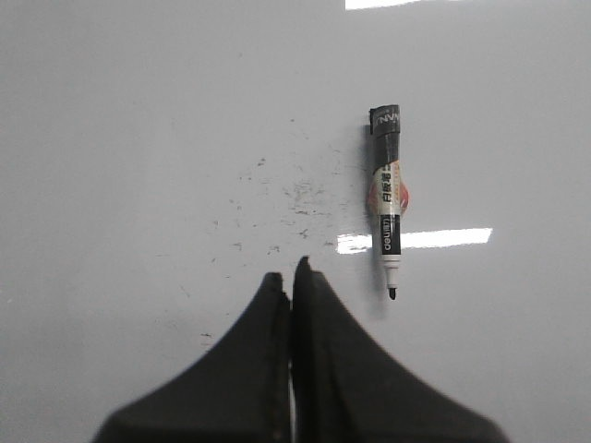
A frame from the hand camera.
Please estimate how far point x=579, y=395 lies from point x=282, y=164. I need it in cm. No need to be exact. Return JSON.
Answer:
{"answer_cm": 27}
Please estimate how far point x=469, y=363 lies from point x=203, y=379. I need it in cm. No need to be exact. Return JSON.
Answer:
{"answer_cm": 30}
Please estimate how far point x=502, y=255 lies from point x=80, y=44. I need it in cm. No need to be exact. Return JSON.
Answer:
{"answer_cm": 37}
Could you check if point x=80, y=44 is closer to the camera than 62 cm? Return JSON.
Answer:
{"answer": true}
